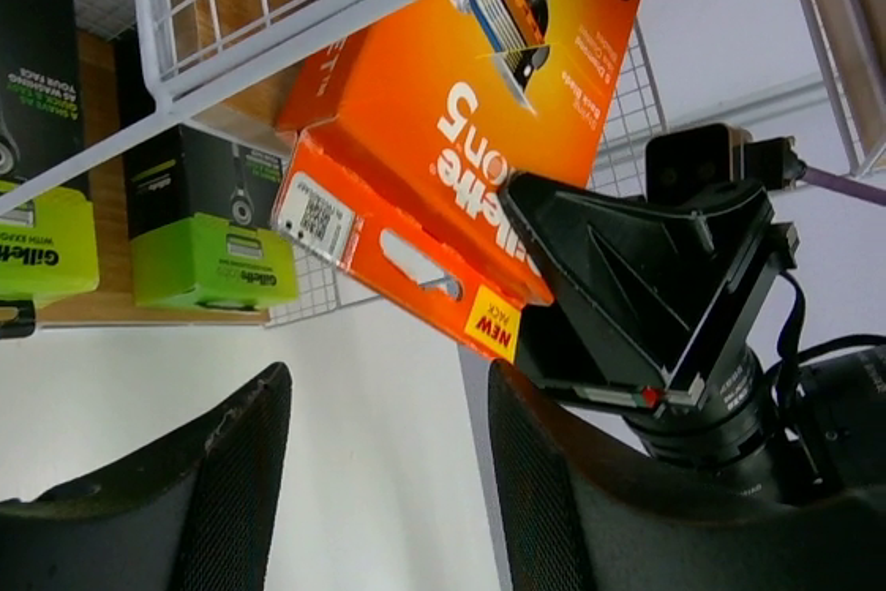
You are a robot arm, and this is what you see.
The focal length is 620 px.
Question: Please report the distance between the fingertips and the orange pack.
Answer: 8.4 cm

